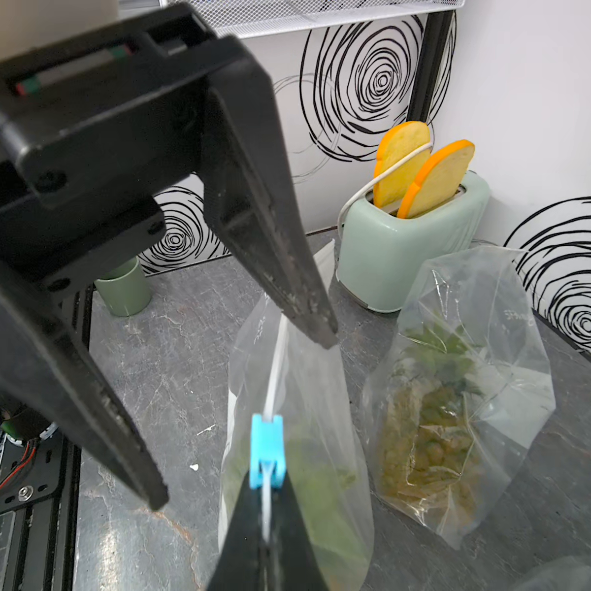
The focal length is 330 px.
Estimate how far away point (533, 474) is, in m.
0.380
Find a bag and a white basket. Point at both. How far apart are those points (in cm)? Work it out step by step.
Bag: at (459, 405), depth: about 31.9 cm
White basket: at (243, 19), depth: about 45.7 cm
Offset across the image: about 50.6 cm
Depth offset = 45.7 - 31.9 = 13.8 cm
Distance = sqrt(offset across the image^2 + depth offset^2) = sqrt(50.6^2 + 13.8^2) = 52.4 cm
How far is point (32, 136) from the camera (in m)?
0.073
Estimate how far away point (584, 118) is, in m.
0.445
